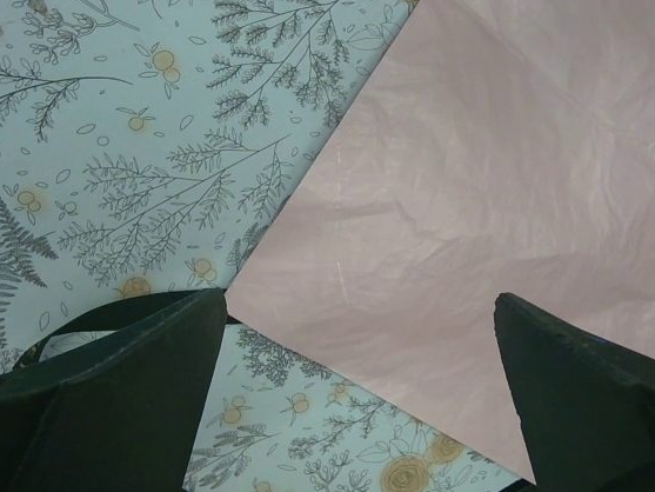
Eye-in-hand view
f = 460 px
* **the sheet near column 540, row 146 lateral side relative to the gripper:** right
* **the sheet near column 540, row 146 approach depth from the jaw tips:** 7.8 inches
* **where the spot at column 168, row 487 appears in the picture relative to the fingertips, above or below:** below
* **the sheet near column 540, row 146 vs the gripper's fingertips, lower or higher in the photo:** higher
